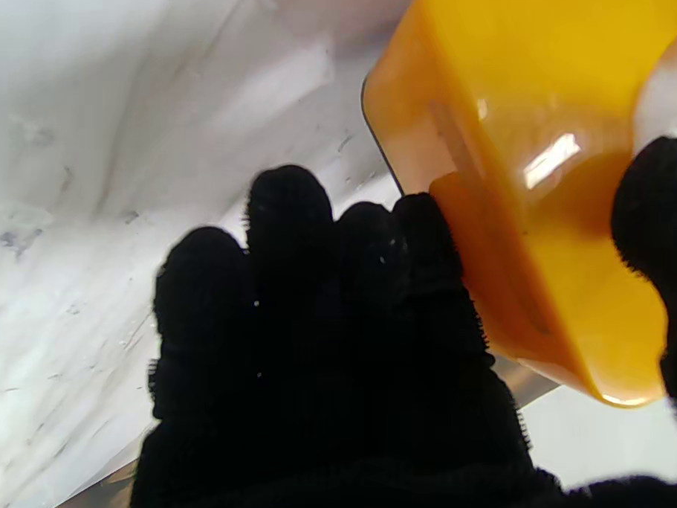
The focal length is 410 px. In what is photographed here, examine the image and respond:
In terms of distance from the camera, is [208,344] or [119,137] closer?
[208,344]

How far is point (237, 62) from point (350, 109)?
5.2 cm

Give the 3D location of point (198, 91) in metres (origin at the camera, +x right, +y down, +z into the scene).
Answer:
(-0.041, -0.049, 0.127)

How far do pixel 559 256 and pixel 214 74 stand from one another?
0.109m

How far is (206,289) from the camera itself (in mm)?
88

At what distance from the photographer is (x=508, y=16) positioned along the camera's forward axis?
0.086 meters

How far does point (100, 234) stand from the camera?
16.2 cm

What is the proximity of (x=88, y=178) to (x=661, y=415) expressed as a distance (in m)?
0.539

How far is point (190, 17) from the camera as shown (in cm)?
10.8

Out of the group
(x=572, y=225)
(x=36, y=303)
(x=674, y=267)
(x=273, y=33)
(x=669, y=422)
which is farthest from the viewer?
(x=669, y=422)

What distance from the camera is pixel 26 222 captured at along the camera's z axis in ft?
0.462

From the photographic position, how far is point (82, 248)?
16.3 cm

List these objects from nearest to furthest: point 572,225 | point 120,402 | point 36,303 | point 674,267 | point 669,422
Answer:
1. point 674,267
2. point 572,225
3. point 36,303
4. point 120,402
5. point 669,422

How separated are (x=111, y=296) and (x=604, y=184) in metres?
0.203

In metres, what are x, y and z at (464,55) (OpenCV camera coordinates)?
(0.027, -0.043, 0.086)

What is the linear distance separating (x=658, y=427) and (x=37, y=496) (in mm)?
663

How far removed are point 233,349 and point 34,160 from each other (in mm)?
86

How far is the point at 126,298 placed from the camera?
0.208 metres

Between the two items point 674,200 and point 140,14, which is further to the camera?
point 140,14

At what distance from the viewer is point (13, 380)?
0.733 feet

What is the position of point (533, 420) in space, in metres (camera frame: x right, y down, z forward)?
(0.218, 0.186, 0.430)

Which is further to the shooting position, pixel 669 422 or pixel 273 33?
pixel 669 422

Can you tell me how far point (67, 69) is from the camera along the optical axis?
106 mm
